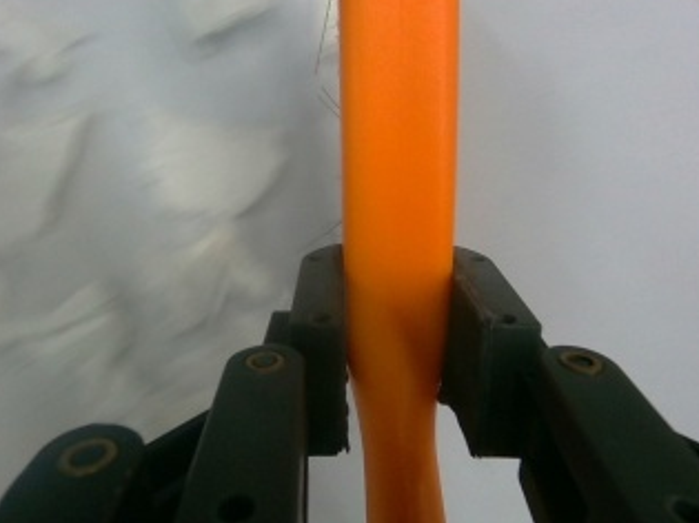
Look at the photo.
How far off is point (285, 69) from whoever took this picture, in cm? Somewhere near 19.7 centimetres.
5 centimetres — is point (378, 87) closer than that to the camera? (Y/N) N
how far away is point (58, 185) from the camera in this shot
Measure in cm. Roughly 18.1 centimetres from the viewpoint.
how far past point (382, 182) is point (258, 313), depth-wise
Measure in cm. Looks like 9.8 centimetres.
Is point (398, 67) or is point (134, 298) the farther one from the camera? My answer is point (134, 298).
